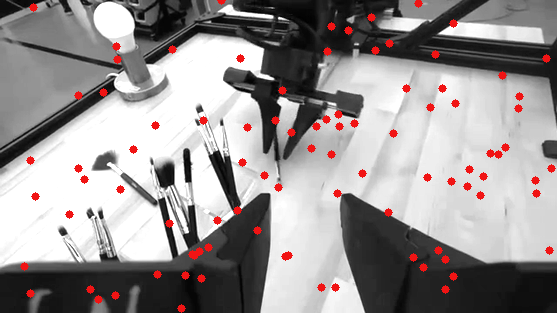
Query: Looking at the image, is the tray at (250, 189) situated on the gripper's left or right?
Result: left
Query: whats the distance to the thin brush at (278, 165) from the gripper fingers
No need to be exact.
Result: 27cm
